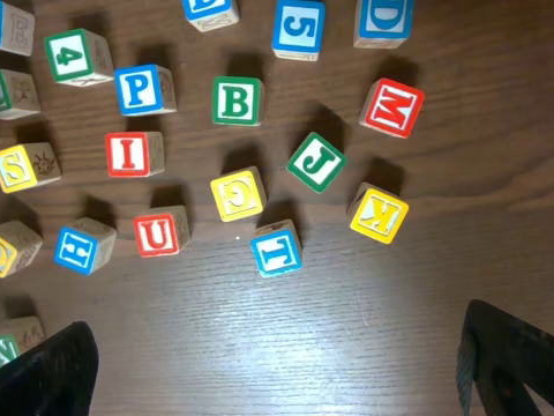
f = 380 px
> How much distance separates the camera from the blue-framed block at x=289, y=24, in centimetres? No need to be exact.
It's 23 cm away.
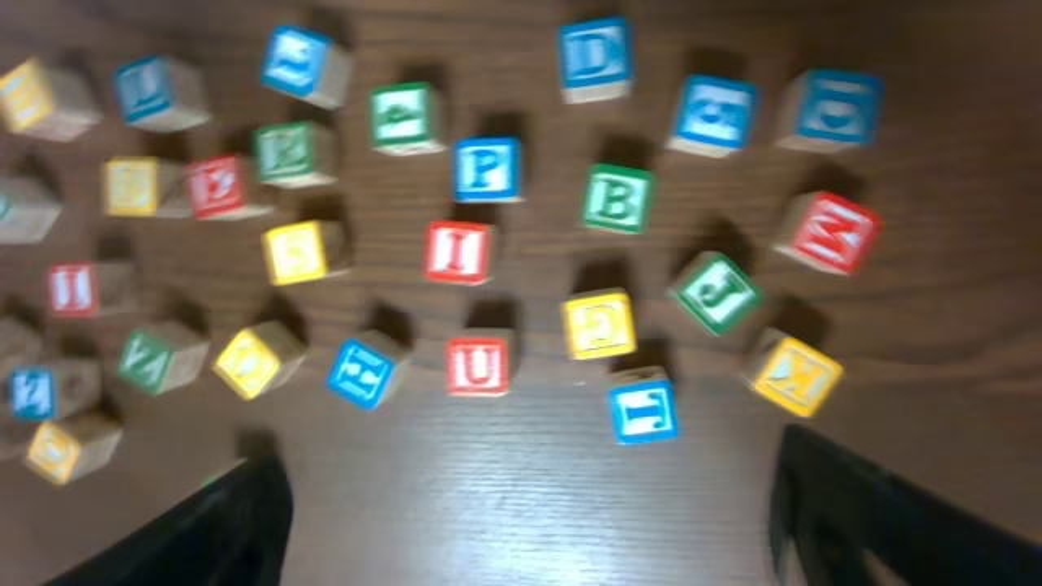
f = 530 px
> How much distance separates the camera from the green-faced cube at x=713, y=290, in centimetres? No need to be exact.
It's 25 cm away.
